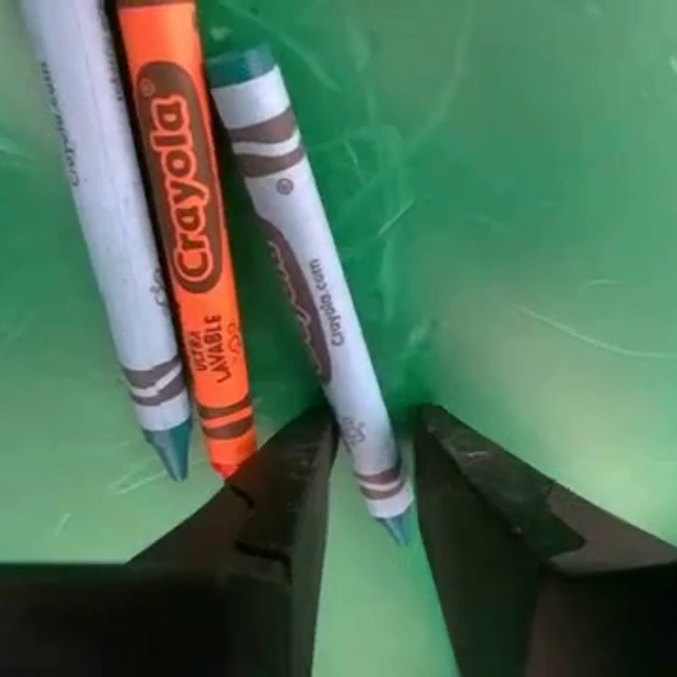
Input: Suppose a detector swapped the horizontal pixel positions of the orange crayon at 183,245 and the grey crayon at 311,283, with x growing rightward. Would the x-value it gives the grey crayon at 311,283 be too small or too large?
Output: too small
Input: If the orange crayon at 183,245 and the grey crayon at 311,283 got mixed up and traded places, where would the grey crayon at 311,283 sit relative to the orange crayon at 183,245 afterward, left or right?
Output: left
